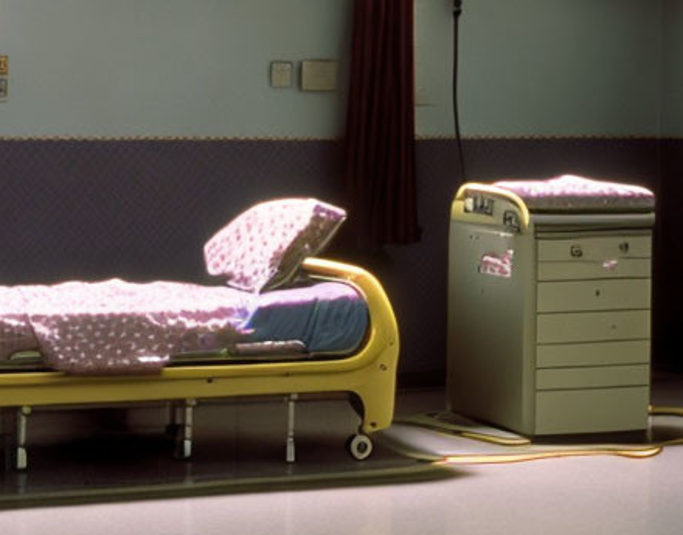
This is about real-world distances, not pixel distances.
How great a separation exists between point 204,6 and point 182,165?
687 mm

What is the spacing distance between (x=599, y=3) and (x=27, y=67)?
110 inches

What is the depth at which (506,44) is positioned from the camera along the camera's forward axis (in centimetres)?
787

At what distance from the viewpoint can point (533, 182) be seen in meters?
7.25

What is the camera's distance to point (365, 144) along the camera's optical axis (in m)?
7.45

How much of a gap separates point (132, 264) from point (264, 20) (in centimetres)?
121

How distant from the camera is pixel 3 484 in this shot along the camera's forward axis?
18.6 feet

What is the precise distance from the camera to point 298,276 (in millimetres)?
6377

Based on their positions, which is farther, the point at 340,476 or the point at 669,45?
the point at 669,45

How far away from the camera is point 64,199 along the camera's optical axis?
7069 millimetres

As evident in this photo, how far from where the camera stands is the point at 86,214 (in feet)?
23.4

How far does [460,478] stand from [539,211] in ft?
3.68

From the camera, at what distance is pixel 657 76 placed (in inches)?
323

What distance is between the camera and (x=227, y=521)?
5.16 metres

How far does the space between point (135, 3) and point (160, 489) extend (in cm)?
244

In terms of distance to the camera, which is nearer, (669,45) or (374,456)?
(374,456)

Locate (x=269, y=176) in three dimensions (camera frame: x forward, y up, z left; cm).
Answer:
(742, 40, 32)

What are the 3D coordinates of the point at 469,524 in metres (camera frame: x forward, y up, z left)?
(5.15, -0.79, -0.39)

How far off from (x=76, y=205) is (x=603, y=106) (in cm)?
264

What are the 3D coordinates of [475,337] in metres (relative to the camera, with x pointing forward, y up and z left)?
(6.76, -0.28, -0.54)
